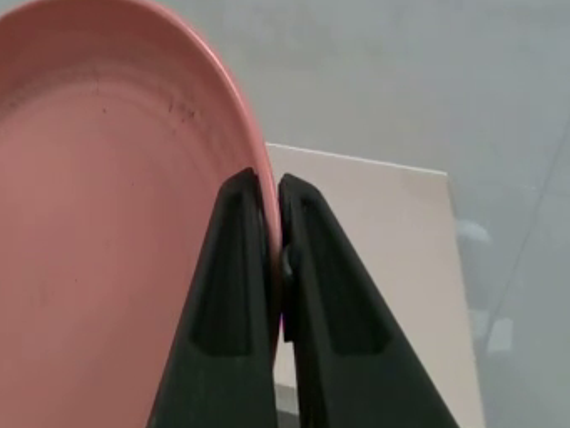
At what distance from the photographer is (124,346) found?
147 millimetres

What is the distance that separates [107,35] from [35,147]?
45 mm

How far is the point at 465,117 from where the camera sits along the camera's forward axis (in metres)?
0.94

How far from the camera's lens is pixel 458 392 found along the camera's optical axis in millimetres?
531

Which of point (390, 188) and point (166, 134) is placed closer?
point (166, 134)

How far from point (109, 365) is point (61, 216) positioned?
0.05 metres

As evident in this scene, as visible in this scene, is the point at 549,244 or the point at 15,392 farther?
the point at 549,244

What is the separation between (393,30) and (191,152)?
2.659 ft

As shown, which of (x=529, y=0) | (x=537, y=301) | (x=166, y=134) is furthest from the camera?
(x=537, y=301)

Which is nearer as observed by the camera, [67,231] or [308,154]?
[67,231]

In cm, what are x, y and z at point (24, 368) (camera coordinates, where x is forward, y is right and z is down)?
(16.1, -8.1, 4.8)

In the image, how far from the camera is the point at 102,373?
0.487 ft

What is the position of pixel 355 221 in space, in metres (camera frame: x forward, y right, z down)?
(0.773, 0.094, 0.011)

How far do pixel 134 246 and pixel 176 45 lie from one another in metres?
0.06

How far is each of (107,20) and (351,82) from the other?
818 millimetres

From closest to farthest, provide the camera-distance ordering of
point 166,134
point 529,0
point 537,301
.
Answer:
1. point 166,134
2. point 529,0
3. point 537,301

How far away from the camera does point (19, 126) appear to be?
171 millimetres

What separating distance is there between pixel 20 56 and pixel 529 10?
84.1cm

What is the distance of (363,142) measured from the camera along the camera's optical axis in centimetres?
99.0

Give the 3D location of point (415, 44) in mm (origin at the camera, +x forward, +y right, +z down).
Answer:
(885, 205, -272)

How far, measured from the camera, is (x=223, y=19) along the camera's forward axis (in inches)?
35.83

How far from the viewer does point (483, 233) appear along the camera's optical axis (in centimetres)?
104.9

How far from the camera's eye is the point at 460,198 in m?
1.01
